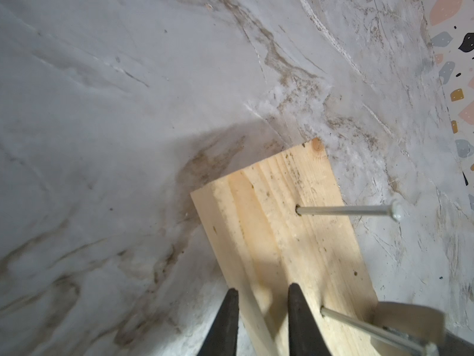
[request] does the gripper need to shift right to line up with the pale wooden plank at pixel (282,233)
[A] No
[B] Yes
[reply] B
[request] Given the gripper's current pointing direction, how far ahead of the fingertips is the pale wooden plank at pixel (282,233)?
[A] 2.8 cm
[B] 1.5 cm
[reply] B
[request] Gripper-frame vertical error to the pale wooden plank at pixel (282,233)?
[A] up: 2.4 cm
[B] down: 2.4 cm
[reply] A
